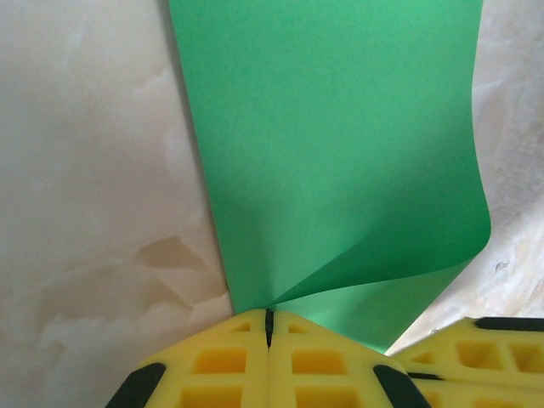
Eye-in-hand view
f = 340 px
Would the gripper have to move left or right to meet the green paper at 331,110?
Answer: Going by the photo, right.
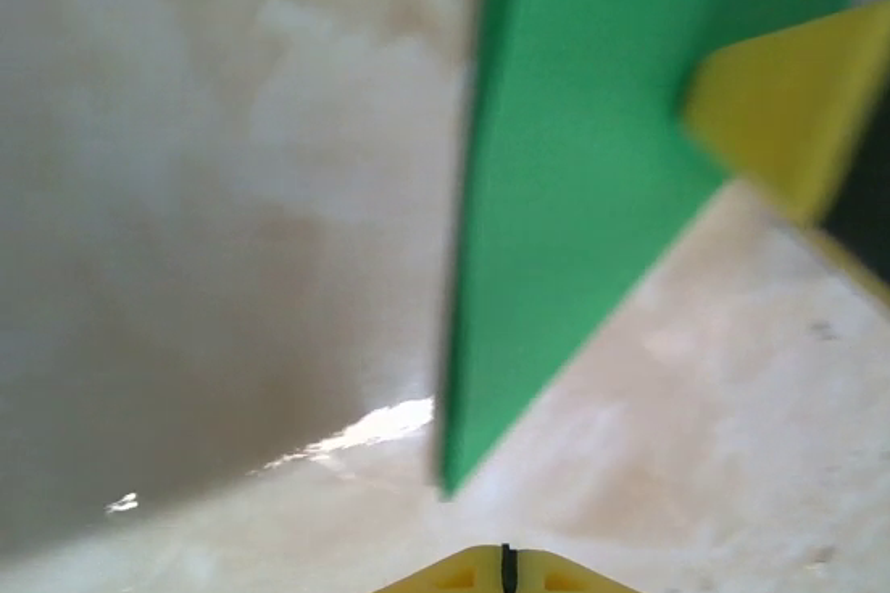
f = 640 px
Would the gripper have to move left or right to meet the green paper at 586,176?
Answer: Going by the photo, right.
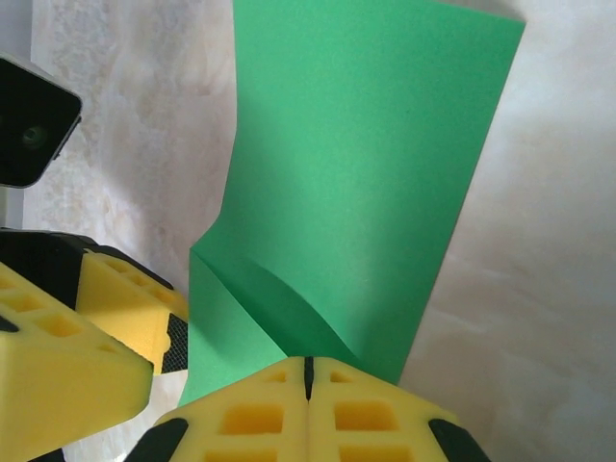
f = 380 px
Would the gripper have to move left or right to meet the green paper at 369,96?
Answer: Going by the photo, right.
